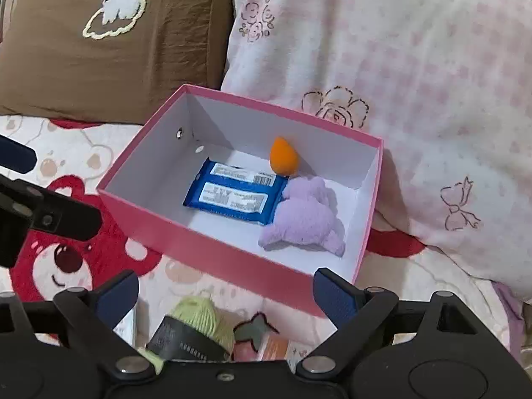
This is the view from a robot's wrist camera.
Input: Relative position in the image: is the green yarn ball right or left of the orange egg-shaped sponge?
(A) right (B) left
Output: (B)
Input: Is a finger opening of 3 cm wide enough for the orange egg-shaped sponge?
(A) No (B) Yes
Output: (A)
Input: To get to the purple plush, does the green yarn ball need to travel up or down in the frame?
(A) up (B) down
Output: (A)
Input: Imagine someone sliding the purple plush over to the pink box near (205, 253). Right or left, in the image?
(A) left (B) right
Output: (A)
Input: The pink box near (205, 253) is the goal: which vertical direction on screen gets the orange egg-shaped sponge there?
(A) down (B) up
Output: (A)
